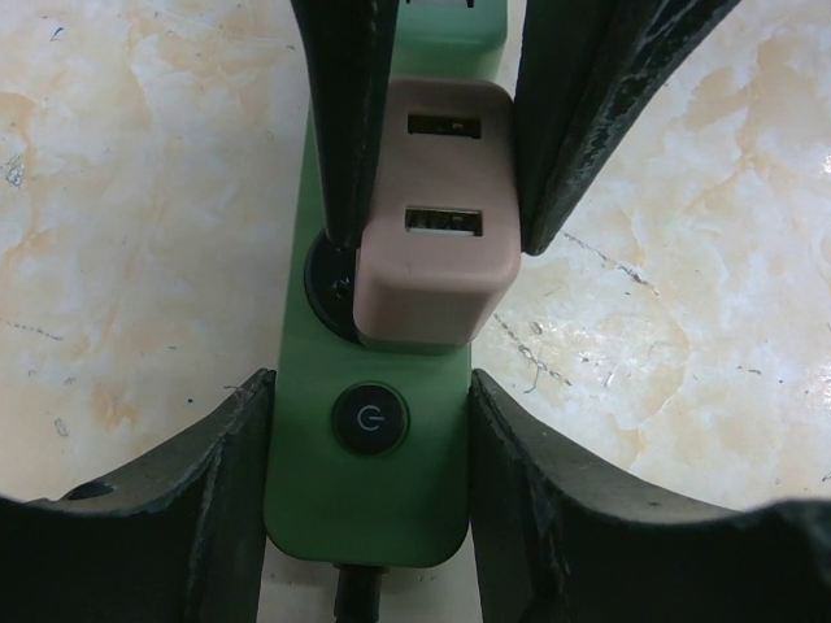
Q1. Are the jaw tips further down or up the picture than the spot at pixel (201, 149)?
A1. down

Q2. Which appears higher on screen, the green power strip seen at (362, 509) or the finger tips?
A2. the finger tips

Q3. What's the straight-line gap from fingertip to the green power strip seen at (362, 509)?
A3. 3.7 cm

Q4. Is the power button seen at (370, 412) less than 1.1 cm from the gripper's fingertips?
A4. no

